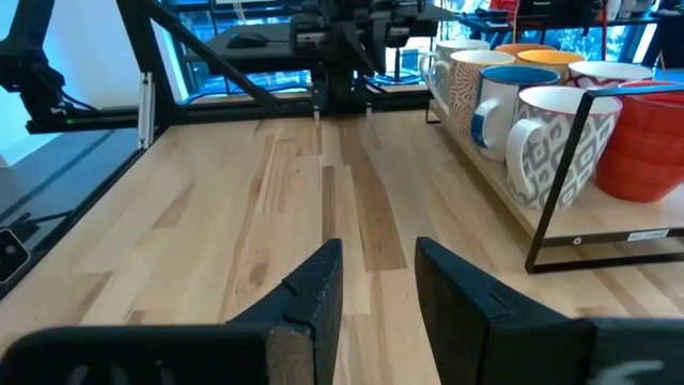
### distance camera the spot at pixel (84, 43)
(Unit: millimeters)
3073

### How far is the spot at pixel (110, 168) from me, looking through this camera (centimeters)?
56.6

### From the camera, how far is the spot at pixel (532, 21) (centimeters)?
215.4

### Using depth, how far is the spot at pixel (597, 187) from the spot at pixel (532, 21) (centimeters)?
225.2

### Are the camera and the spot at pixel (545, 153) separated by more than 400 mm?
nope

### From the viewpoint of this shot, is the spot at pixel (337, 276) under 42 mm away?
nope

